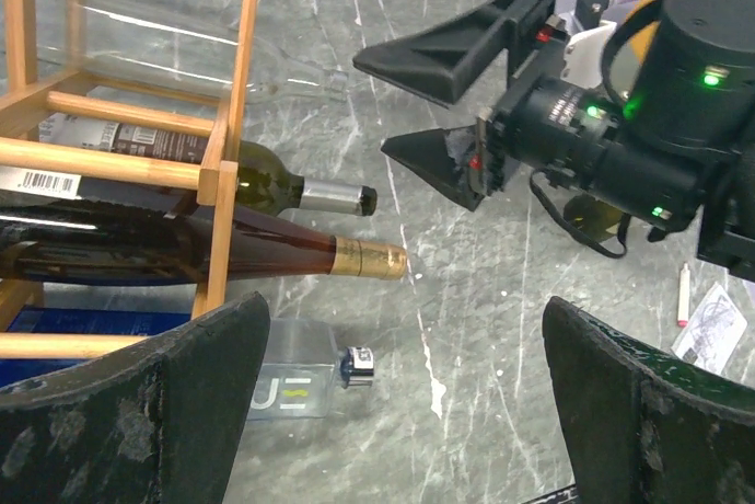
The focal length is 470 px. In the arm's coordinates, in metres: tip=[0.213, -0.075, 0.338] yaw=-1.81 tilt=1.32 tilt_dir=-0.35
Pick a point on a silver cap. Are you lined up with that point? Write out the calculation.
Silver cap: at (358, 355)
Where the gripper would land, going straight down: (281, 383)
Error right in the picture ≈ 0.059 m
Error up in the picture ≈ 0.027 m
Picture right, in the arm's axes = (cos(yaw), sin(yaw)) = (cos(-1.81), sin(-1.81)) = (-0.237, -0.972)
Picture up, in the arm's axes = (-sin(yaw), cos(yaw)) = (0.972, -0.237)
Move = error right · picture right + error up · picture up = 0.059 · (-0.237, -0.972) + 0.027 · (0.972, -0.237) = (0.012, -0.064) m
Target = tip + move = (0.213, -0.075) + (0.012, -0.064) = (0.225, -0.139) m
Length of the move = √(0.012² + (-0.064)²) = 0.065 m
Lined up (within 0.02 m)? 0.065 ≥ 0.02, so no
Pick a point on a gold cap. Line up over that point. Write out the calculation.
Gold cap: at (364, 260)
Where the gripper would land, going straight down: (281, 383)
Error right in the picture ≈ 0.043 m
Error up in the picture ≈ 0.089 m
Picture right, in the arm's axes = (cos(yaw), sin(yaw)) = (cos(-1.81), sin(-1.81)) = (-0.237, -0.972)
Picture up, in the arm's axes = (-sin(yaw), cos(yaw)) = (0.972, -0.237)
Move = error right · picture right + error up · picture up = 0.043 · (-0.237, -0.972) + 0.089 · (0.972, -0.237) = (0.076, -0.063) m
Target = tip + move = (0.213, -0.075) + (0.076, -0.063) = (0.289, -0.138) m
Length of the move = √(0.076² + (-0.063)²) = 0.099 m
Lined up before the move (within 0.02 m)? 0.099 ≥ 0.02, so no
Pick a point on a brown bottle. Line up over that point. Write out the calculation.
Brown bottle: at (84, 241)
Where the gripper would land, going straight down: (281, 383)
Error right in the picture ≈ -0.130 m
Error up in the picture ≈ 0.063 m
Picture right, in the arm's axes = (cos(yaw), sin(yaw)) = (cos(-1.81), sin(-1.81)) = (-0.237, -0.972)
Picture up, in the arm's axes = (-sin(yaw), cos(yaw)) = (0.972, -0.237)
Move = error right · picture right + error up · picture up = -0.130 · (-0.237, -0.972) + 0.063 · (0.972, -0.237) = (0.092, 0.111) m
Target = tip + move = (0.213, -0.075) + (0.092, 0.111) = (0.305, 0.036) m
Length of the move = √(0.092² + 0.111²) = 0.144 m
Lined up before the move (within 0.02 m)? 0.144 ≥ 0.02, so no
